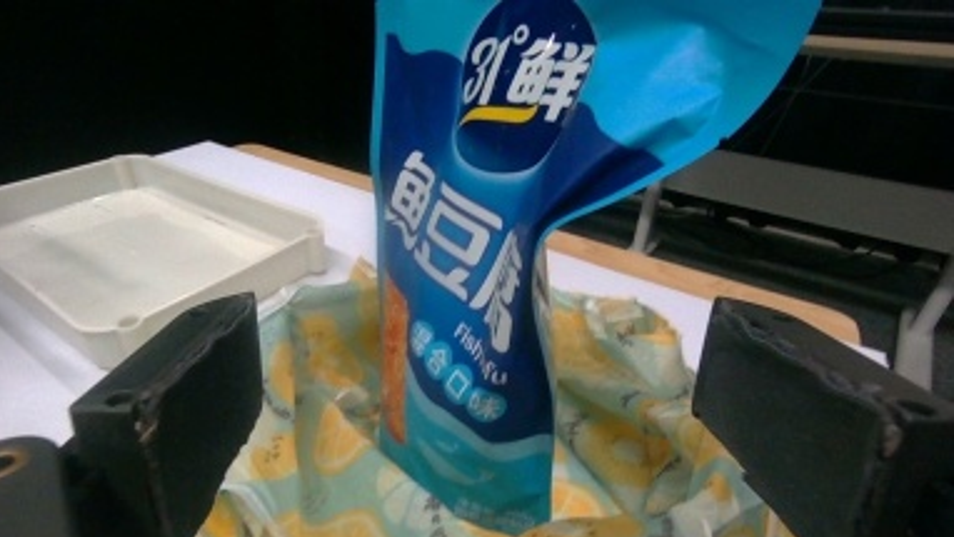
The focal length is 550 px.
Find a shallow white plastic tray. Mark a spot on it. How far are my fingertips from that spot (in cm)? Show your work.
Where the fingertips would meet: at (466, 331), depth ≈ 11.2 cm
Shallow white plastic tray: at (131, 243), depth ≈ 51.1 cm
Ahead = object depth - fingertip depth = 51.1 - 11.2 = 39.9 cm
Right of the fingertips ≈ -28.5 cm
Down from the fingertips ≈ -5.9 cm
Straight-line distance = √(ahead² + right² + down²) = √(39.9² + (-28.5)² + (-5.9)²) = 49.4 cm
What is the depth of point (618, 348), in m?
0.313
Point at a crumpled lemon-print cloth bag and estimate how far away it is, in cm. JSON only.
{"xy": [605, 500], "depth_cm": 27.9}
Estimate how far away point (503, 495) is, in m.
0.226
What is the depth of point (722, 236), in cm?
200.5
